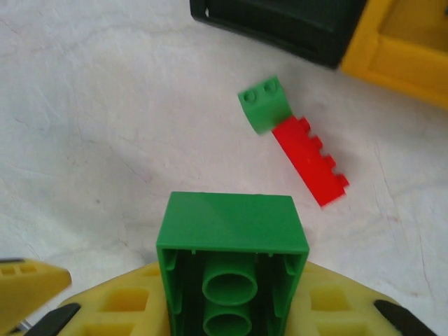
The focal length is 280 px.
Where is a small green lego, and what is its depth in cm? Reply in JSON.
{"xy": [264, 105], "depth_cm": 19.9}
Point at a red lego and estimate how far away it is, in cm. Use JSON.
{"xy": [311, 161], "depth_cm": 18.6}
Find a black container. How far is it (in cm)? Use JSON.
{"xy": [280, 24], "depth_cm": 18.3}
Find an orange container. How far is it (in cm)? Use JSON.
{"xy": [406, 49], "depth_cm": 15.4}
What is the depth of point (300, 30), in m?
0.18
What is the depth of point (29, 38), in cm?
31.3
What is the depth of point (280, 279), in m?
0.07
